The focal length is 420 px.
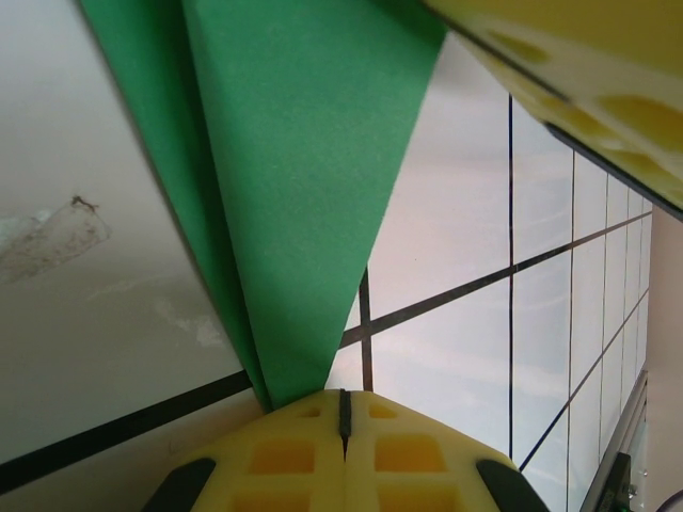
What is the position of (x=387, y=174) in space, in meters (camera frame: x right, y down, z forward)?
(0.009, -0.015, 0.076)

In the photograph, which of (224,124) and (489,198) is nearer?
(224,124)

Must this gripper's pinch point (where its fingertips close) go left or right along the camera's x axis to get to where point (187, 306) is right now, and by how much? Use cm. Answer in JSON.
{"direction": "left", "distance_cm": 2.7}

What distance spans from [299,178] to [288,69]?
0.054 feet

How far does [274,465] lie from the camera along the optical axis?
0.072m

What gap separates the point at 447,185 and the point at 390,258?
3.9 cm

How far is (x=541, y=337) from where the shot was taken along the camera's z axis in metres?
0.218

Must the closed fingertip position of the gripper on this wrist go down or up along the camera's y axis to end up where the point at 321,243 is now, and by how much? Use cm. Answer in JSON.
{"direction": "up", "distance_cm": 3.7}

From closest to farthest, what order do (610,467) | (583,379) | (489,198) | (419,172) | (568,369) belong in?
(419,172) → (489,198) → (568,369) → (583,379) → (610,467)

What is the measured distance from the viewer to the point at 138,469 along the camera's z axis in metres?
0.067

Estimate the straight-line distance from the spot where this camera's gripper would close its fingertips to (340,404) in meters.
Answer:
0.013

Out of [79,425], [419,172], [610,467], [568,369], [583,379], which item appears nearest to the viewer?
[79,425]

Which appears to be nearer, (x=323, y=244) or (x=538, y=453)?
(x=323, y=244)

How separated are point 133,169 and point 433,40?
0.168 feet

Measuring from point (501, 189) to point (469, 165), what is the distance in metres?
0.030

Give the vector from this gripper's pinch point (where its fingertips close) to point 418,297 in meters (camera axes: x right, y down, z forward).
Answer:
(0.022, -0.023, 0.033)

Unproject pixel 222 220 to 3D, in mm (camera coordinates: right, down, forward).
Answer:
(-20, -7, 74)

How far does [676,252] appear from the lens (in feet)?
1.784

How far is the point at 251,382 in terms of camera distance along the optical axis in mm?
82

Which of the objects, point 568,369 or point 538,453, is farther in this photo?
point 568,369

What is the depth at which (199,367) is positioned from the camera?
7.4 centimetres

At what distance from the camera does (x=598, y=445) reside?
0.348m

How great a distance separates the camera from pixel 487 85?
0.506ft

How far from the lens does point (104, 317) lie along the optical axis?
0.062m

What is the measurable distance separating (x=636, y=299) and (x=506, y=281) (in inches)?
15.52

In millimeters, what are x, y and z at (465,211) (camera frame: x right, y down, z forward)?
(44, -16, 147)
